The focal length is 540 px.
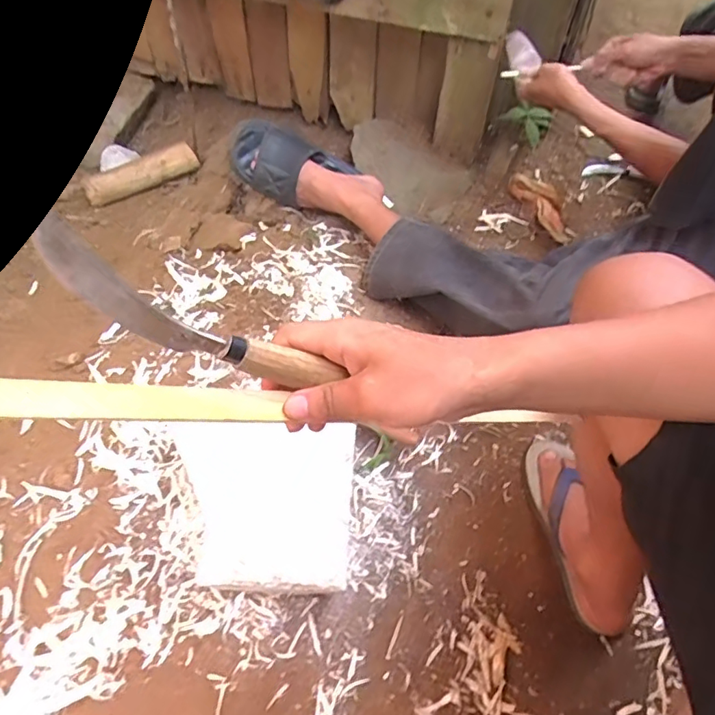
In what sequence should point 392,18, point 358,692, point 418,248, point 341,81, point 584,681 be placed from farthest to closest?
point 341,81 > point 392,18 > point 418,248 > point 584,681 > point 358,692

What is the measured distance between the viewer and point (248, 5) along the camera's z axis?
1.101m

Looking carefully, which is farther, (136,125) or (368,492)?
(136,125)

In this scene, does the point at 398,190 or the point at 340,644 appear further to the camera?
the point at 398,190

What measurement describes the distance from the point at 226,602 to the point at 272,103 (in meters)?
1.129

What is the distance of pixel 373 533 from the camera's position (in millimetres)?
648

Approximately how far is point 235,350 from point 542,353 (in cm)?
17.1

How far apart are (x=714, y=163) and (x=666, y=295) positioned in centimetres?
35.7

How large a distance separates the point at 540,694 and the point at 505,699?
44 mm

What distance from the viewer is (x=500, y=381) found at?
0.294 m

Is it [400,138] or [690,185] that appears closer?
[690,185]

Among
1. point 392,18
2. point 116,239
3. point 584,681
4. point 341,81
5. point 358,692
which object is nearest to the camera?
point 358,692

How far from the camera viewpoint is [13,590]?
643 mm

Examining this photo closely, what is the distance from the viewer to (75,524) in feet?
2.220

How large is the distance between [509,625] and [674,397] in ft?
1.489

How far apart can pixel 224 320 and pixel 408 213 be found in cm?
47.5

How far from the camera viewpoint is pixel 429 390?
288 millimetres

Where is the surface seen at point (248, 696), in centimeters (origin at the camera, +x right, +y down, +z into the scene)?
(-11.2, 34.6, 54.6)

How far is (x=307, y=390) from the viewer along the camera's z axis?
31.8 centimetres

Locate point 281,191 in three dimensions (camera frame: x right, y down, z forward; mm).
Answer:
(-141, -306, 988)

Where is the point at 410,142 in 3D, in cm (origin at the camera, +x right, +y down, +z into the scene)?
(11.3, -46.0, 114.3)

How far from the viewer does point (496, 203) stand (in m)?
1.145

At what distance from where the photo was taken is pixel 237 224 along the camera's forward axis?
3.333 ft
